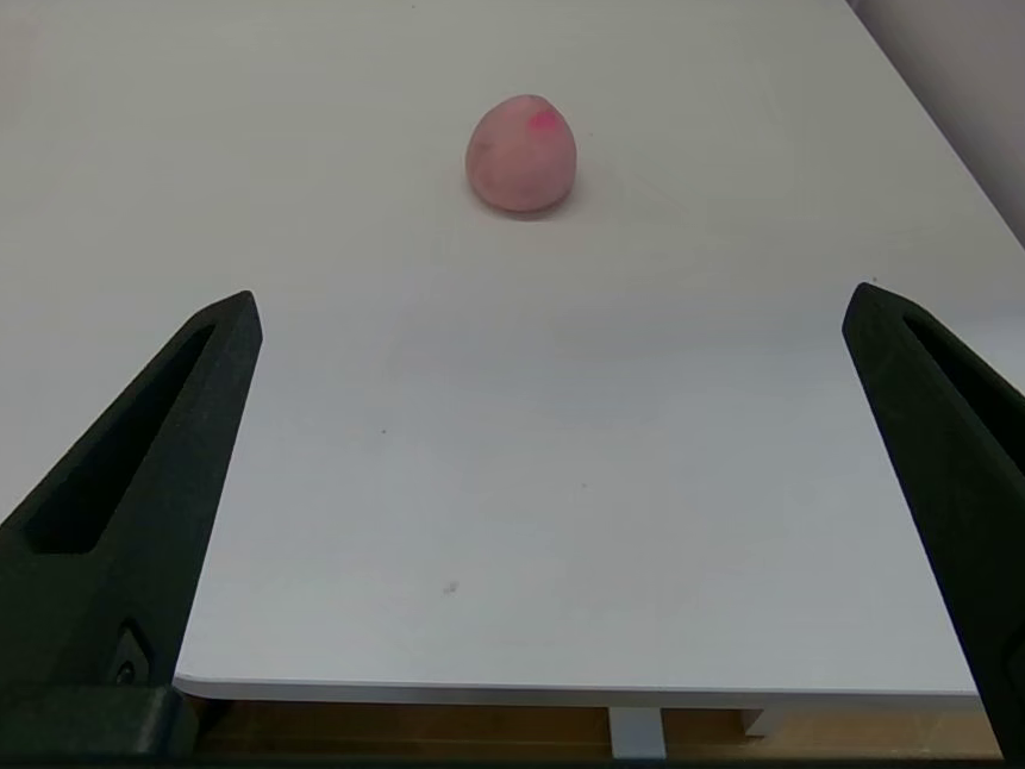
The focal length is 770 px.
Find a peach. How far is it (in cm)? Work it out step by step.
Position in the image: (522, 155)
Edges: (520, 95), (520, 218)
Span in pixels = 218 - 95 = 123 px
Physical span ≈ 6.5 cm
Distance = focal length × physical span / span in pixels = 770 × 6.5 / 123 = 40.7 cm
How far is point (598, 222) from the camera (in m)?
0.402
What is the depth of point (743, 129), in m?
0.461
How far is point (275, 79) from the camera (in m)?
0.523
